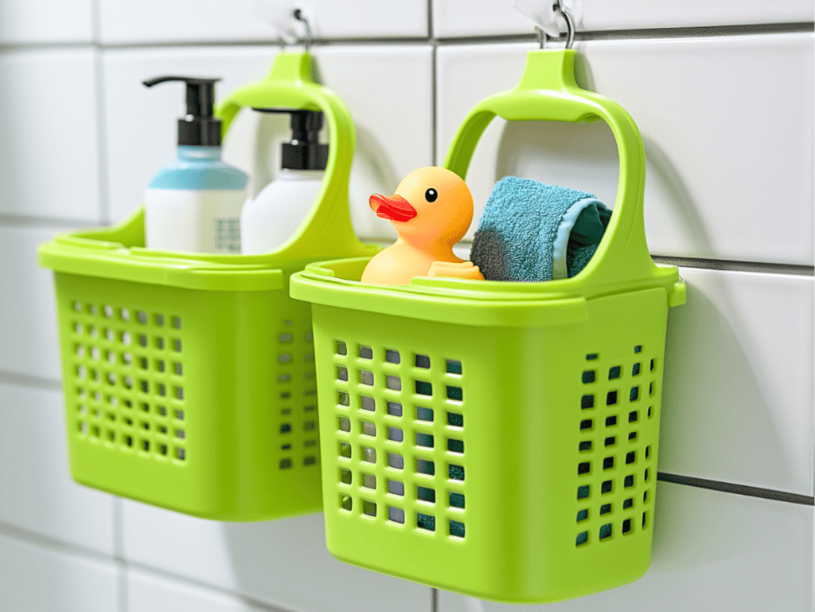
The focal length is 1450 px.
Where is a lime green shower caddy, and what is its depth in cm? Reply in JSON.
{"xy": [499, 398], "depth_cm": 72.2}
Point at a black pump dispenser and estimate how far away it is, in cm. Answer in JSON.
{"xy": [196, 111], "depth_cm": 88.0}
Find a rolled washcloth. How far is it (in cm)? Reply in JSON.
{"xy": [537, 232], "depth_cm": 76.2}
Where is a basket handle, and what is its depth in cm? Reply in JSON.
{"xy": [573, 106], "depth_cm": 78.9}
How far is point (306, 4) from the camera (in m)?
0.918
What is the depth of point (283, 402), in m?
0.849
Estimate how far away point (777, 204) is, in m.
0.766
